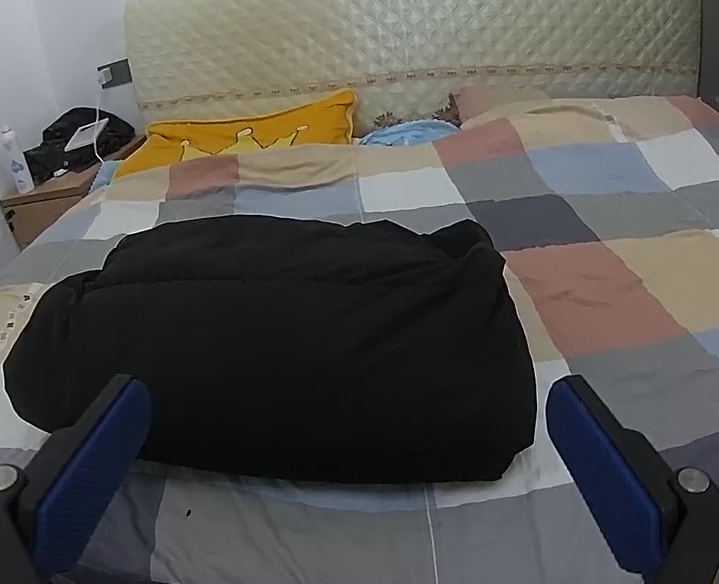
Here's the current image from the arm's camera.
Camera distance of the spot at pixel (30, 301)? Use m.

About 0.710 m

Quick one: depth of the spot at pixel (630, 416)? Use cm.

About 41.2 cm

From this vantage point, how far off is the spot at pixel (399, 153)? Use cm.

About 101.6 cm

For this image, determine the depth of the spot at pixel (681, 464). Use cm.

About 34.7 cm

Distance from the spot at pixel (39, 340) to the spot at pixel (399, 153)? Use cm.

About 83.1 cm

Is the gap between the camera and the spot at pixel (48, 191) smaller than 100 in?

Yes

